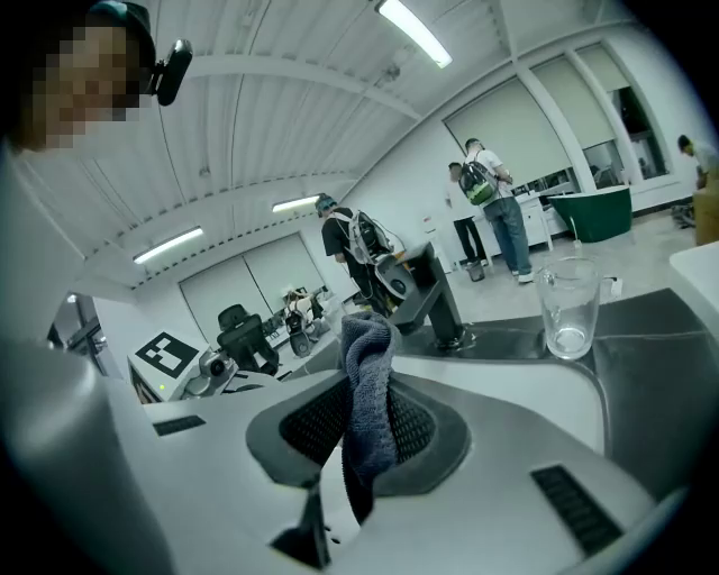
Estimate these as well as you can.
**Camera distance of the surface at <310, 162>? In feet, please. Digits only.**
8.1

**Report the depth value at the surface at <230, 156>. In feet, please. Digits only.**
4.8

**I'd like the distance from the camera to the surface at <427, 221>. In feet, please. Digits only.**
9.6

**Which of these two is further from the camera: the surface at <224, 238>, the surface at <464, 249>?**
surface at <224, 238>

**Tell me the distance between the surface at <230, 156> and the surface at <224, 238>. In feet, please. Digits only.**
7.7

**Find the depth of the surface at <444, 152>. In feet, please. Digits only.**
7.7

**What distance separates the surface at <426, 155> from the camera? In feet, please. Digits only.**
8.4

